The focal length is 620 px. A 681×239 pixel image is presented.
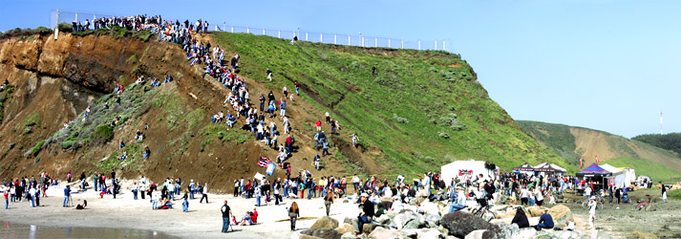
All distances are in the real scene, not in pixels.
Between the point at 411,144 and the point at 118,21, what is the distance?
3135 centimetres

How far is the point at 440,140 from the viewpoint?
61312mm

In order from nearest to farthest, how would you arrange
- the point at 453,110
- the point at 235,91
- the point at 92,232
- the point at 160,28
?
the point at 92,232
the point at 235,91
the point at 160,28
the point at 453,110

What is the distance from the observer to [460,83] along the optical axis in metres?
78.1

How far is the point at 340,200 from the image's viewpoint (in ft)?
115

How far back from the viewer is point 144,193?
36125mm

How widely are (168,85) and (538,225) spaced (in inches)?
1411

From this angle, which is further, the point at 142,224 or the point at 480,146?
the point at 480,146

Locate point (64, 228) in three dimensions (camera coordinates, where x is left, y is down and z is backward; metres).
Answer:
(11.36, 4.46, -25.33)

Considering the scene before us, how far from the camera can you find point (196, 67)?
49.3 meters

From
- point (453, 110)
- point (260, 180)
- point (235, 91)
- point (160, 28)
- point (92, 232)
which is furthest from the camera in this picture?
point (453, 110)

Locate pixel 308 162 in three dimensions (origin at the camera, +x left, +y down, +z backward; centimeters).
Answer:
(210, 274, -3972)

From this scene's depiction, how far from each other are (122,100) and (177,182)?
59.5 feet

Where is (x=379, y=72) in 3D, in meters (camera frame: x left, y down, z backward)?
(-4.78, -5.77, -75.12)

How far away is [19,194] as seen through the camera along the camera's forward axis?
3559 centimetres

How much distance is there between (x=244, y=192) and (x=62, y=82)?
32622 mm

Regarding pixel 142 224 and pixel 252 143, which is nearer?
pixel 142 224

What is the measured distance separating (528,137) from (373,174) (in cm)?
3367

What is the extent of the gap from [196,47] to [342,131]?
600 inches

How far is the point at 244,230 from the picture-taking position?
80.2 feet

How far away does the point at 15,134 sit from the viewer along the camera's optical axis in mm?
56312

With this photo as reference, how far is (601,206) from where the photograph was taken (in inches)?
1404

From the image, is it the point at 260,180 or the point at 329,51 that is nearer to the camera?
the point at 260,180
